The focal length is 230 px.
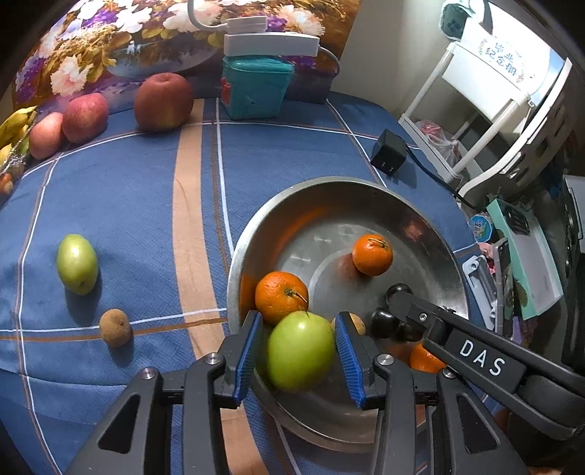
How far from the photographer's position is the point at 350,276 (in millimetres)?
194

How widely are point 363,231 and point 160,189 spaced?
20.1 cm

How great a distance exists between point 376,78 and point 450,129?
1.278 ft

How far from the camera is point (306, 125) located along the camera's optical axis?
27.8 cm

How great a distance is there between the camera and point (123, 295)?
0.422ft

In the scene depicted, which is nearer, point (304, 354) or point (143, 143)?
point (304, 354)

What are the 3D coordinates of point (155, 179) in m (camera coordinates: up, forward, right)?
(0.073, 0.173, -0.132)

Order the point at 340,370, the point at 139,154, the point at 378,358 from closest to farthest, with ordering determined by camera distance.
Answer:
1. the point at 378,358
2. the point at 340,370
3. the point at 139,154

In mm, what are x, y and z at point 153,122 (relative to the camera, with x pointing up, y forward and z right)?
(153, 182, -162)

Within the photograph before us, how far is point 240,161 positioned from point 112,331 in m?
0.19

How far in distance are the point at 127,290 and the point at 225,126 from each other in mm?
213

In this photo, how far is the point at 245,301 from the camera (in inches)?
5.25

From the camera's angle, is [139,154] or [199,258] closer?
[199,258]

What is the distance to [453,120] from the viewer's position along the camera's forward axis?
0.50 m

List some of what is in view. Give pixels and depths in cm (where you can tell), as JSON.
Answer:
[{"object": "green apple", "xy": [299, 350], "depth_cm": 9.4}, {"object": "teal box", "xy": [256, 85], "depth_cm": 20.6}, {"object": "green fruit", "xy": [77, 264]}, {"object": "small brown fruit", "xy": [115, 326], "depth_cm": 10.6}, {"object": "steel bowl", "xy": [328, 182], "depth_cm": 18.9}]

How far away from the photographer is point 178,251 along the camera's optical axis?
0.509ft

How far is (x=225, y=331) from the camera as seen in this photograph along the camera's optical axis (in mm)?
144

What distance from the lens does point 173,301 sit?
0.14 metres
